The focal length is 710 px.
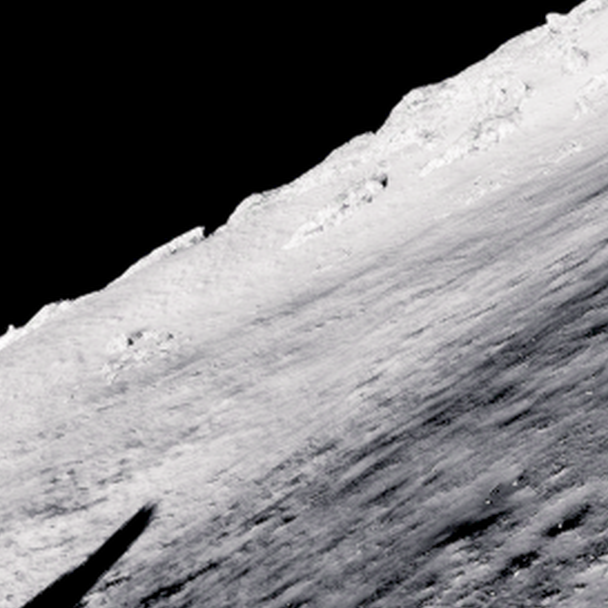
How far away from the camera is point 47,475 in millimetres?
46316

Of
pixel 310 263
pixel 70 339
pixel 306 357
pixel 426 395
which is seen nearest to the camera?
pixel 426 395

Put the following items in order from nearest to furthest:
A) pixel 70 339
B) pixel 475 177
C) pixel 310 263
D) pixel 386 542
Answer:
pixel 386 542
pixel 475 177
pixel 310 263
pixel 70 339

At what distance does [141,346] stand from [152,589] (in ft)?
163

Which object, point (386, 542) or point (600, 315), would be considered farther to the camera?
point (600, 315)

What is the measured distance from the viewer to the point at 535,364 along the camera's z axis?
12.0 meters

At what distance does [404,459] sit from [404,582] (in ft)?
17.9

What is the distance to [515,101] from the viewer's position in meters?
70.9

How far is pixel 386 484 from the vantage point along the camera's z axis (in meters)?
11.3

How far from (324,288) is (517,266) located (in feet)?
109

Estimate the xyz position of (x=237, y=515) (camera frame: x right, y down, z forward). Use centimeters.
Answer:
(-163, 567, 2166)

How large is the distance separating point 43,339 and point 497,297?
66.1 m

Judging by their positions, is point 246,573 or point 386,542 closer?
point 386,542

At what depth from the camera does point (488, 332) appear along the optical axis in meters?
18.8

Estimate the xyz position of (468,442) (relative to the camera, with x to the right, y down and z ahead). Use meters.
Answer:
(2.34, 1.86, 10.07)

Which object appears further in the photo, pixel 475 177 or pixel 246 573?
pixel 475 177

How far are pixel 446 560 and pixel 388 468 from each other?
5.87 m

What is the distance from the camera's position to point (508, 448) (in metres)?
8.37

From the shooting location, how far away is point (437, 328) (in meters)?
26.7

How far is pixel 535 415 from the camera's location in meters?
9.01

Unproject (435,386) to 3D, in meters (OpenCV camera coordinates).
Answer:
(3.23, 1.89, 17.30)

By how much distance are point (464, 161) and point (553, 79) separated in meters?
13.9

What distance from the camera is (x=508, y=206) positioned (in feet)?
163
